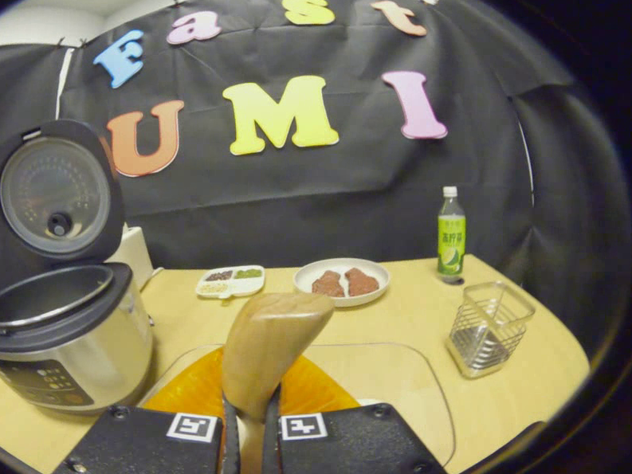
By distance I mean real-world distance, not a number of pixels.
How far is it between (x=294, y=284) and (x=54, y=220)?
47.2cm

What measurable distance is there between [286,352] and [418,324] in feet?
1.221

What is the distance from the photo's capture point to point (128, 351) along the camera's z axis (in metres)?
0.177

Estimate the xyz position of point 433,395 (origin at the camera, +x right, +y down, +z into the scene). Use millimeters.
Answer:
(155, 199, 219)

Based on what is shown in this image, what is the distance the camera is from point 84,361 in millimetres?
118

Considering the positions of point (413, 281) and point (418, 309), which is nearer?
point (418, 309)

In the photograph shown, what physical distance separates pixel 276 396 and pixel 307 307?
0.153 feet

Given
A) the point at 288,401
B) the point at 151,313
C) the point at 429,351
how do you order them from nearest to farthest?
the point at 288,401
the point at 429,351
the point at 151,313

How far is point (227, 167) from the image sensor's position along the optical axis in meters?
0.734

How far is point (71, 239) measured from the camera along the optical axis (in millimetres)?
252

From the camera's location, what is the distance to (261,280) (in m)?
0.573

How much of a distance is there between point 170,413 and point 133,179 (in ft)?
2.661

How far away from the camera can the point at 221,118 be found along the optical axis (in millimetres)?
711

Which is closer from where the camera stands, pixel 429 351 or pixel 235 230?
pixel 429 351

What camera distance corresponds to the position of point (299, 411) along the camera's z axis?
75 mm

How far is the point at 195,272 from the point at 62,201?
461 millimetres

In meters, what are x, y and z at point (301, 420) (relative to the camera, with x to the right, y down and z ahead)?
(0.001, 0.068, 0.064)

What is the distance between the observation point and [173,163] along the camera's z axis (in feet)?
2.205

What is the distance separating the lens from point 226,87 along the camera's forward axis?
0.700 meters

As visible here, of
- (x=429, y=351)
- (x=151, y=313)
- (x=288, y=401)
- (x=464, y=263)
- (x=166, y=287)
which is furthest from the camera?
(x=464, y=263)

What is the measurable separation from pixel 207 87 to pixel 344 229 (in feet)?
2.335

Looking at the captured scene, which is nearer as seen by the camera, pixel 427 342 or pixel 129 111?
pixel 427 342

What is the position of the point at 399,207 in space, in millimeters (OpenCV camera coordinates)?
(271, -105, 783)
